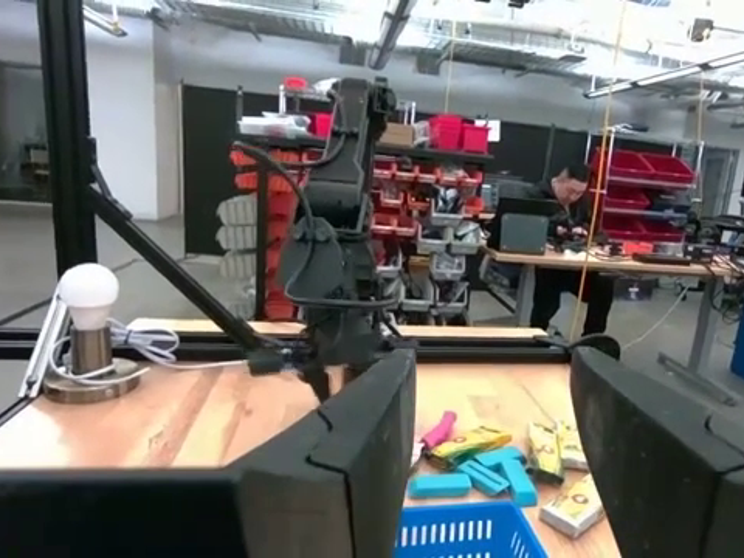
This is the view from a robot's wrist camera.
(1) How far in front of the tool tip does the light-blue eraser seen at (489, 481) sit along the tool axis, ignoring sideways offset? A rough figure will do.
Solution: Approx. 29 cm.
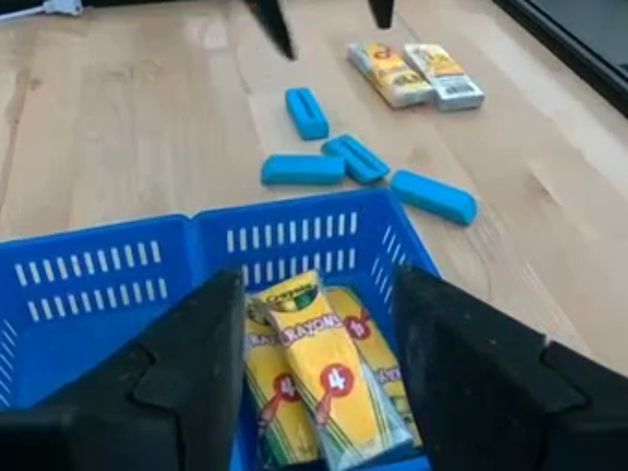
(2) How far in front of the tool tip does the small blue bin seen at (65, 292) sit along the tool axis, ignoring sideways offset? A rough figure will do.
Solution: Approx. 19 cm.
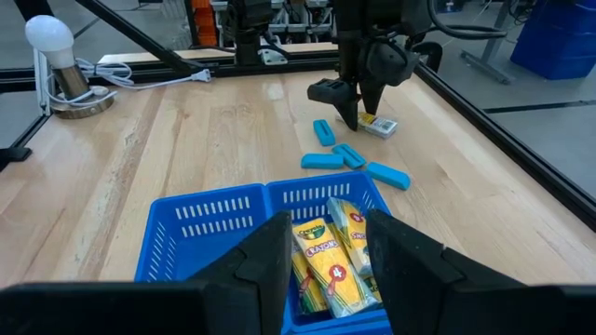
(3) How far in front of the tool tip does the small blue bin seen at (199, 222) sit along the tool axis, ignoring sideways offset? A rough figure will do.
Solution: Approx. 19 cm.
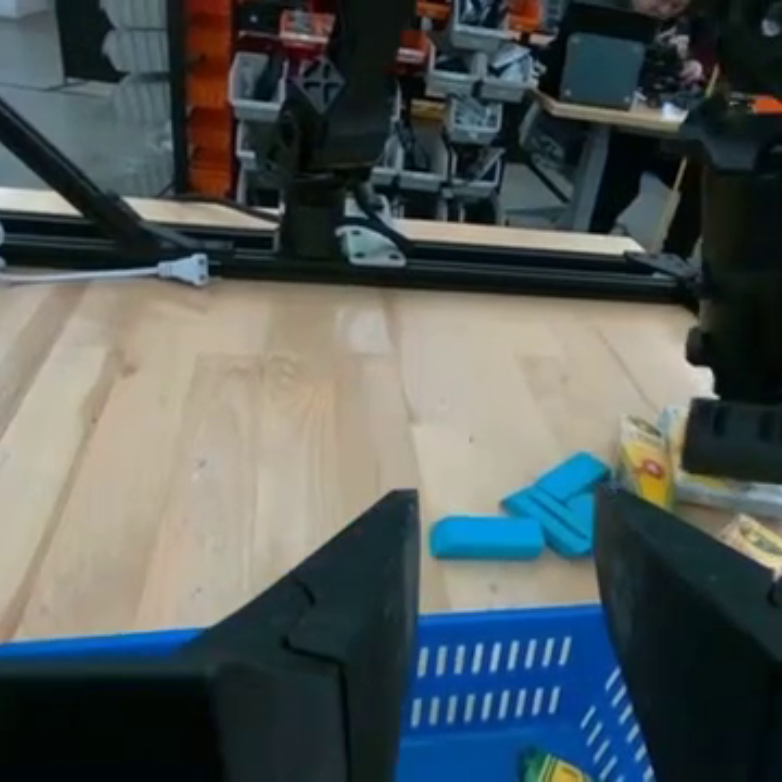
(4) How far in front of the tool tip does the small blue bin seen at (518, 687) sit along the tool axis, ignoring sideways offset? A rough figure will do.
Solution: Approx. 12 cm.
